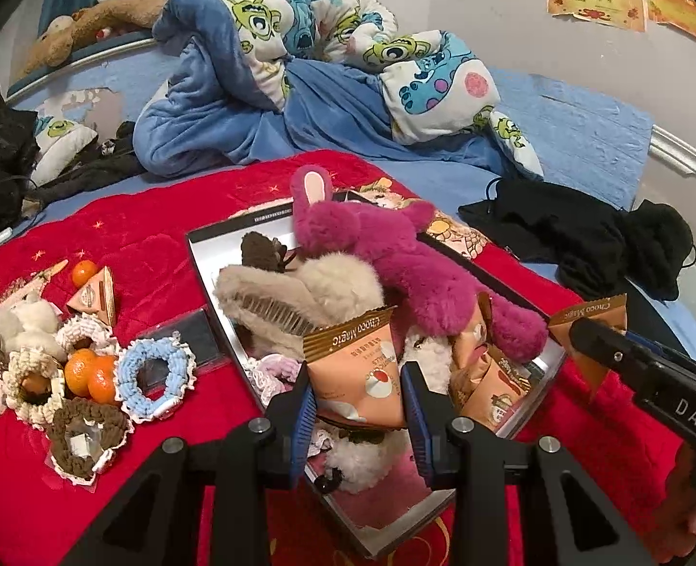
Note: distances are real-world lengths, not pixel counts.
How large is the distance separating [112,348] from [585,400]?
15.01 inches

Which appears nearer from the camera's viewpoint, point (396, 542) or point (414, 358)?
point (396, 542)

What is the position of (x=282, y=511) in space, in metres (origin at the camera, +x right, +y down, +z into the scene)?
(-0.036, 0.121, 0.120)

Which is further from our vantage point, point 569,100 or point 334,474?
point 569,100

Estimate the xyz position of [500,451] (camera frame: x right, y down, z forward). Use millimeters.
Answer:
(41, 45, 62)

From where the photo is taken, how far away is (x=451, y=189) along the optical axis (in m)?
0.576

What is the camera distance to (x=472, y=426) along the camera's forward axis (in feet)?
0.242

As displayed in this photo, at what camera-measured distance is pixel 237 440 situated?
0.069m

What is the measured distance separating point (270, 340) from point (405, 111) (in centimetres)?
75.8

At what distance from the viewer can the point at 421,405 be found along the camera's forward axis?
0.089m

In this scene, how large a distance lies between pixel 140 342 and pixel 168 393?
0.155 feet

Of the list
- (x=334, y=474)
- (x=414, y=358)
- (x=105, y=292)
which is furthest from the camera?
(x=105, y=292)

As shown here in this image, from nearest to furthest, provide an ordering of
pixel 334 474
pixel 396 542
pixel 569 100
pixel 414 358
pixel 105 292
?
pixel 396 542
pixel 334 474
pixel 414 358
pixel 105 292
pixel 569 100

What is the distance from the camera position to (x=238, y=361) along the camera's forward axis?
158mm

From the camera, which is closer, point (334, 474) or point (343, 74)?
point (334, 474)

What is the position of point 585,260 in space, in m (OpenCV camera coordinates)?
(0.322, -0.034, 0.305)

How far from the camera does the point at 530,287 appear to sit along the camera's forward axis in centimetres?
28.7

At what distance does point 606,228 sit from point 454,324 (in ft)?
1.192

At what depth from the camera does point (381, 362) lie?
0.110m

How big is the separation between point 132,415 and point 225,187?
44.1 centimetres

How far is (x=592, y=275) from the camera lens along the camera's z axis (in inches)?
11.49

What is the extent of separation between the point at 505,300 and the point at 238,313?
19.4cm

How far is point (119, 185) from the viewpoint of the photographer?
587 mm
